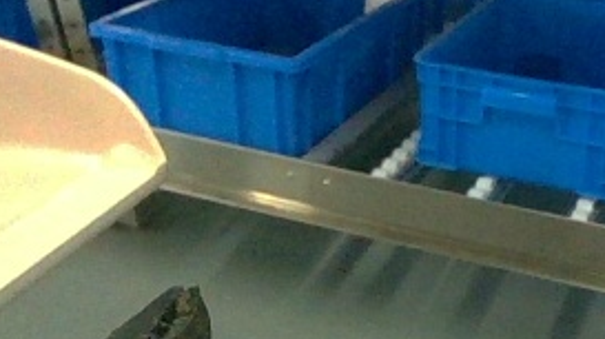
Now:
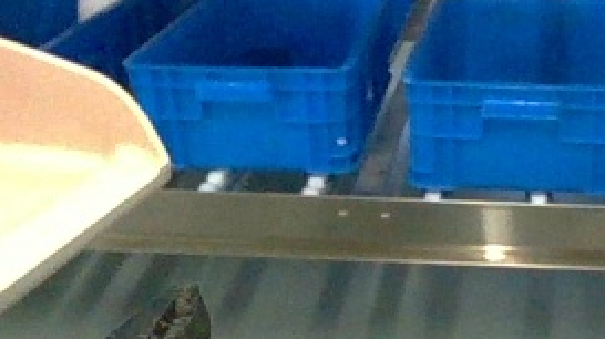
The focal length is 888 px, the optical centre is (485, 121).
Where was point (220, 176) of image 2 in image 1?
[489, 183]
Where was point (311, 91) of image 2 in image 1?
[596, 113]
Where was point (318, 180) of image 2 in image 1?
[586, 204]
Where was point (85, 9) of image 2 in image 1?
out of view
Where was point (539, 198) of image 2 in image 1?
out of view
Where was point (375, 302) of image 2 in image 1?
out of view
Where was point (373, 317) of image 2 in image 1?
out of view
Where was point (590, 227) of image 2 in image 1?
out of view
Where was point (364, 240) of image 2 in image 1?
out of view
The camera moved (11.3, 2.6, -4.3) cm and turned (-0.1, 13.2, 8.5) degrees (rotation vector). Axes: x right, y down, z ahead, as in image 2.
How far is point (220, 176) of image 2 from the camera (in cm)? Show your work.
In image 1: (489, 183)
Lens distortion: small
Without the rotation = (489, 183) rotated by (0.1, -13.2, -8.5) degrees = (291, 197)
Disparity in x = 291 − 220 = 71 px
Pixels from centre = 291 − 485 = -194 px
Depth = (focal length × move right − pixels from centre × move ahead) ÷ disparity = (888 × 11.3 − (-194) × (-4.3)) ÷ 71 = (10034.4 − 834.2) ÷ 71 = 9200.2 ÷ 71 = 129.6 cm
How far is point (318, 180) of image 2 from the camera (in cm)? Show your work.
In image 1: (586, 204)
Lens distortion: small
Without the rotation = (586, 204) rotated by (0.1, -13.2, -8.5) degrees = (392, 202)
Disparity in x = 392 − 318 = 74 px
Pixels from centre = 392 − 485 = -93 px
Depth = (focal length × move right − pixels from centre × move ahead) ÷ disparity = (888 × 11.3 − (-93) × (-4.3)) ÷ 74 = (10034.4 − 399.9) ÷ 74 = 9634.5 ÷ 74 = 130.2 cm
